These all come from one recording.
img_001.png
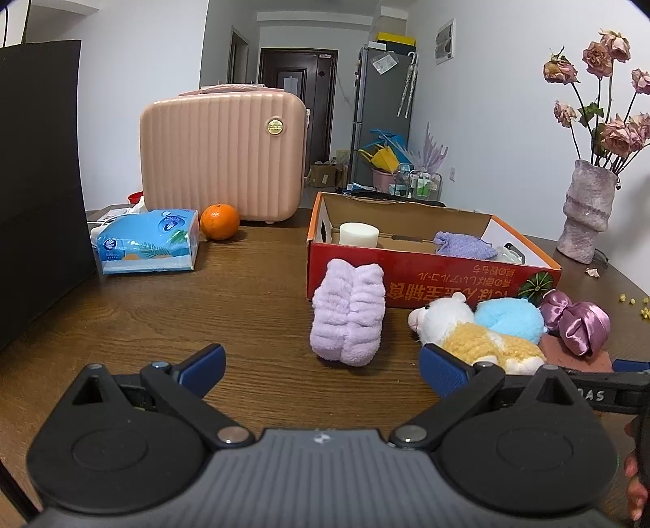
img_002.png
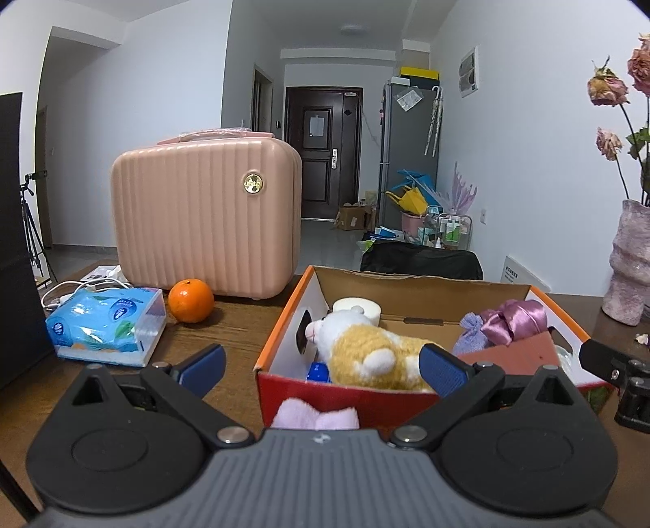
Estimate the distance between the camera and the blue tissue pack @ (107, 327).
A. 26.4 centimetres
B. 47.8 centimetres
A. 26.4 centimetres

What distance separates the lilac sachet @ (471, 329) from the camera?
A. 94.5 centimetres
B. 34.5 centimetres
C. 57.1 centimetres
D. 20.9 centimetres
B. 34.5 centimetres

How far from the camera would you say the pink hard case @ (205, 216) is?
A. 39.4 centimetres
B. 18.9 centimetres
A. 39.4 centimetres

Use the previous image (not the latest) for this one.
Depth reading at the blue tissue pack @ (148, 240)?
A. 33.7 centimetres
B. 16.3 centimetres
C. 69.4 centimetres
A. 33.7 centimetres

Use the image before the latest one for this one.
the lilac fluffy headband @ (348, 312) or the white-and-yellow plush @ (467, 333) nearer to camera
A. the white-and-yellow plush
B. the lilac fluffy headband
A. the white-and-yellow plush

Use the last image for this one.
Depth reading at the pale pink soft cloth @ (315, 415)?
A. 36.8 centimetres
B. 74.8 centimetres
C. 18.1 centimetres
C. 18.1 centimetres

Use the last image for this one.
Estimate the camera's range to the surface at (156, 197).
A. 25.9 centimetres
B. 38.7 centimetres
B. 38.7 centimetres

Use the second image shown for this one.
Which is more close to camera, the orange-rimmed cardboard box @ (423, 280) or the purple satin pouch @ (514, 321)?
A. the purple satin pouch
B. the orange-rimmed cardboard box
A. the purple satin pouch

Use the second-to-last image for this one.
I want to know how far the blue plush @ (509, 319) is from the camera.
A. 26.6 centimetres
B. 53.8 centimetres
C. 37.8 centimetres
A. 26.6 centimetres

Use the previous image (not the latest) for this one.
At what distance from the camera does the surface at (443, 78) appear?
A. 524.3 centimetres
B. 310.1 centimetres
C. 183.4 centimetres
C. 183.4 centimetres

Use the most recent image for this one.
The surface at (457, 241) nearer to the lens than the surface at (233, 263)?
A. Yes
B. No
B. No

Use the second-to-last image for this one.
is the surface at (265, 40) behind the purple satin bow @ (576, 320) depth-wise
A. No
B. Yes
B. Yes

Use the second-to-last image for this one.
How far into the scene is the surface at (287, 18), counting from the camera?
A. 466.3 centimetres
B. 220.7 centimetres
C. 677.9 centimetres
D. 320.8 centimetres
D. 320.8 centimetres

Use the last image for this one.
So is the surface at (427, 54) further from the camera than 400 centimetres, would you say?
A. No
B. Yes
A. No

